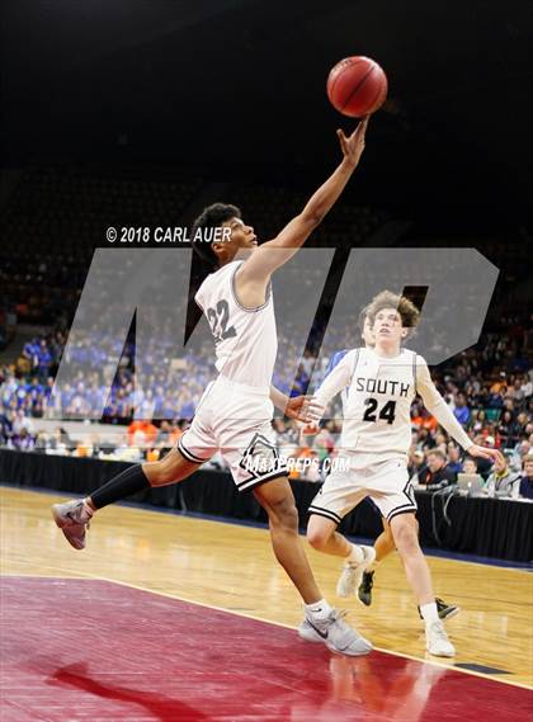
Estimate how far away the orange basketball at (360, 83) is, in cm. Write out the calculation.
Opposite edges: (357, 55), (357, 118)
Actual size ≈ 30.4 cm
Size in the image = 118 - 55 = 63 px
Focal length ≈ 1160 px
Depth = focal length × actual size / size in the image = 1160 × 30.4 / 63 = 559.7 cm
